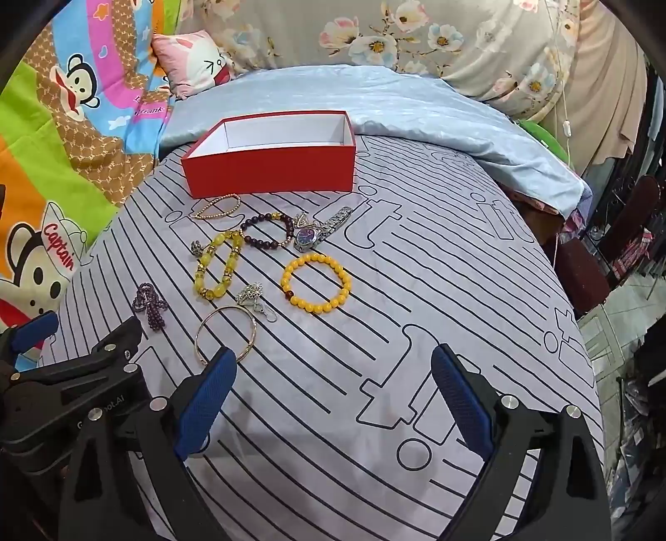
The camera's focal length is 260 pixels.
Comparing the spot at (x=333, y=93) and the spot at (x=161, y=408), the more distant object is the spot at (x=333, y=93).
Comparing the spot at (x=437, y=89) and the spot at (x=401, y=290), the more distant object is the spot at (x=437, y=89).
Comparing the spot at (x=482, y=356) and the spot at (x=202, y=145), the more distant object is the spot at (x=202, y=145).
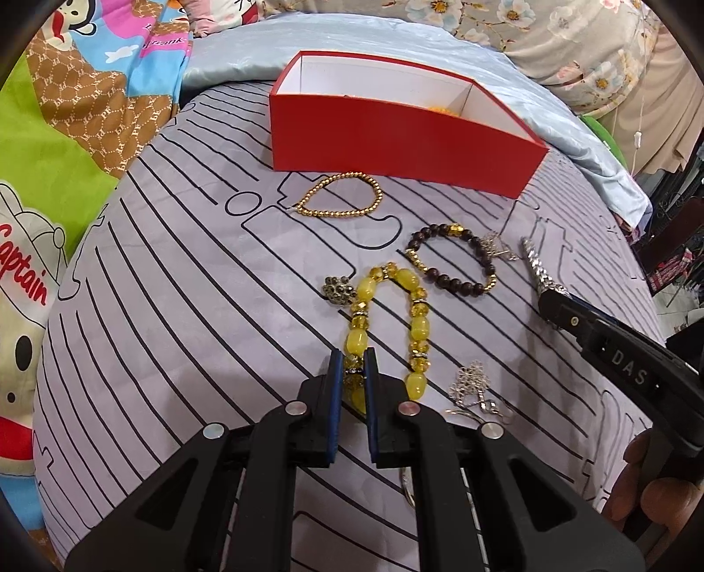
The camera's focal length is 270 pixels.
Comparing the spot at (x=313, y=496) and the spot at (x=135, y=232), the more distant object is the spot at (x=135, y=232).
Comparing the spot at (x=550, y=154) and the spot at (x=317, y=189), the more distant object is the spot at (x=550, y=154).
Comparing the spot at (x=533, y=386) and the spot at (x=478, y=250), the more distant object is the spot at (x=478, y=250).
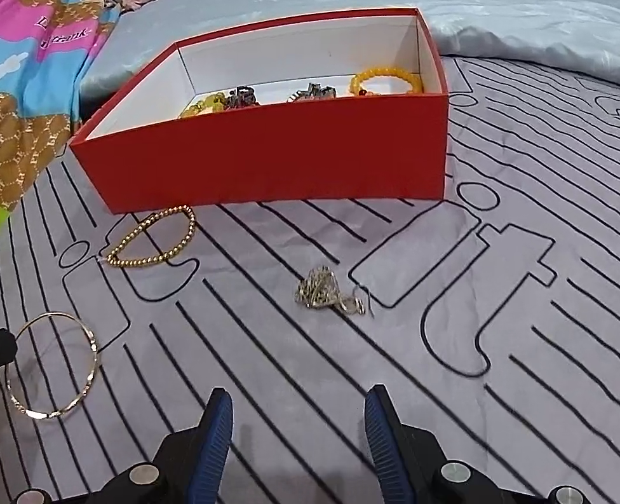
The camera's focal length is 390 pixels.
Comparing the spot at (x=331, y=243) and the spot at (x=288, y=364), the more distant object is the spot at (x=331, y=243).
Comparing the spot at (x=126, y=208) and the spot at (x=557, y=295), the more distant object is the spot at (x=126, y=208).
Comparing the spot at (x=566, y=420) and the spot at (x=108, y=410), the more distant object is the spot at (x=108, y=410).
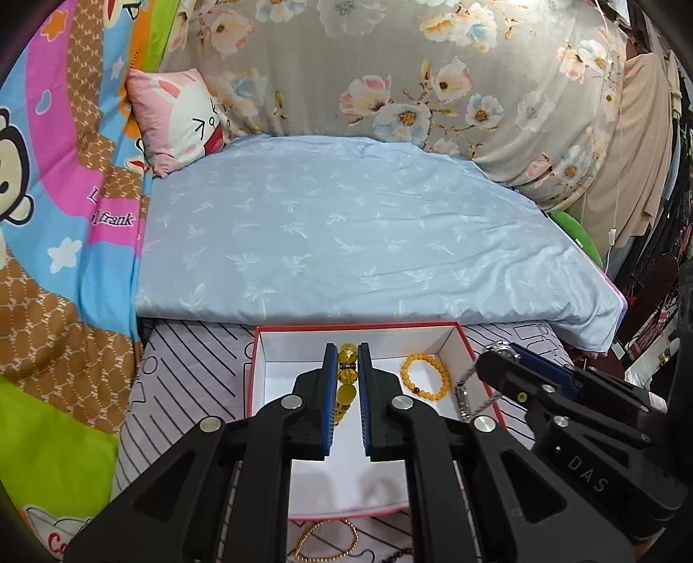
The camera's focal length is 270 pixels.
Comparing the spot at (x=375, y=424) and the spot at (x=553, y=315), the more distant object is the spot at (x=553, y=315).
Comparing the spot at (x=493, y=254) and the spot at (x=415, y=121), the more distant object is the spot at (x=415, y=121).
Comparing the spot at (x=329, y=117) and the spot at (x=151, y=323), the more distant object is the spot at (x=329, y=117).
